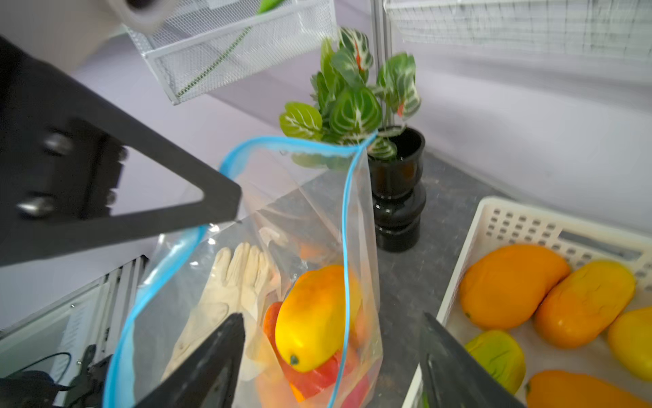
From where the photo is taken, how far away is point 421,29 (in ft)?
1.067

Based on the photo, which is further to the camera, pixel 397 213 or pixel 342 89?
pixel 397 213

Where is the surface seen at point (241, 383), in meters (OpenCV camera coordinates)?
(-0.074, 0.149, 0.198)

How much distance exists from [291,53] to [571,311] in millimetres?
464

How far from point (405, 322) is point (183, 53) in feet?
1.478

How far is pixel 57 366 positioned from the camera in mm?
409

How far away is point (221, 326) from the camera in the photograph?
0.083m

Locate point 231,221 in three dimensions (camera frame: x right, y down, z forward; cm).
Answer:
(-4.5, 1.0, 10.7)

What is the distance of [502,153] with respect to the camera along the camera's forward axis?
0.444 metres

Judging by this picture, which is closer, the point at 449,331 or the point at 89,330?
the point at 449,331

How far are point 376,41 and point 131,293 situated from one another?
2.545 feet

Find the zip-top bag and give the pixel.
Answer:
[307, 198]

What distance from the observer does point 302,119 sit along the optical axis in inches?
8.74

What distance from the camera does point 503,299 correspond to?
25.7 centimetres

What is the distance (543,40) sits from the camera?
0.230m

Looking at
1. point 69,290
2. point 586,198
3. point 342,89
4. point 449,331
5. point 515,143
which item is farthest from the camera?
point 69,290

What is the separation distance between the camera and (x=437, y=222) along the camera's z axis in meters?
0.414

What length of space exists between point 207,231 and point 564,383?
0.320 metres
